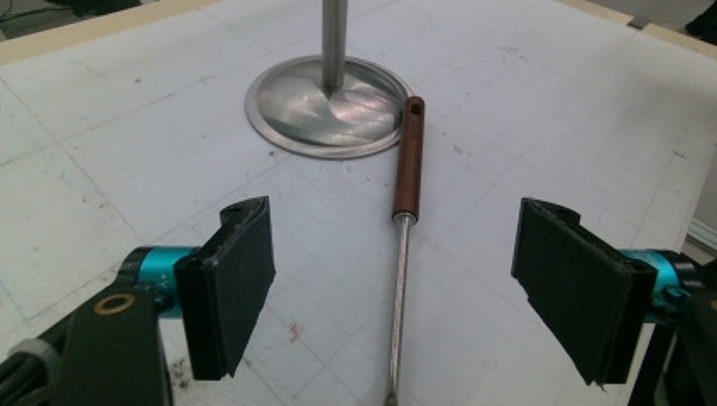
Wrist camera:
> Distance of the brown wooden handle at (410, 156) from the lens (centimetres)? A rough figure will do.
26 centimeters
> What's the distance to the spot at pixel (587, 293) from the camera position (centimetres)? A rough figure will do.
8 centimeters
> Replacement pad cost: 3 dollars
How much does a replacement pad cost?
3 dollars
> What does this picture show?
A robot gripper's two black jaws are open over a marked white table, where a wooden-handled metal tool lies next to a round metal base with a pole.
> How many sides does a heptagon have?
Seven sides
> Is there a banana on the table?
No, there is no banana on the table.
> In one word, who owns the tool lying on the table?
Unknown
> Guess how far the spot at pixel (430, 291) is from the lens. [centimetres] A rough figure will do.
22 centimeters
